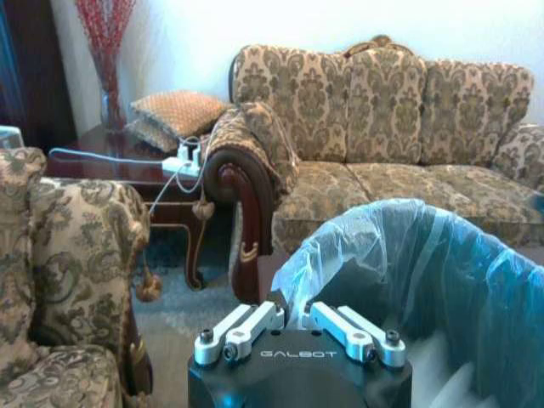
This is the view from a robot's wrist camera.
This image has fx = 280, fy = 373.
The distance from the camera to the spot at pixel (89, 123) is 1.9 metres.
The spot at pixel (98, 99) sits 1.9 metres from the camera.
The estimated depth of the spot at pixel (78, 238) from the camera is 0.7 metres.
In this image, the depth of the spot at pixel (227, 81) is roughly 1.9 metres.
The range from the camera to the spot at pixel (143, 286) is 0.9 metres.
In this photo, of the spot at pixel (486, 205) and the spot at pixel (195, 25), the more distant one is the spot at pixel (195, 25).
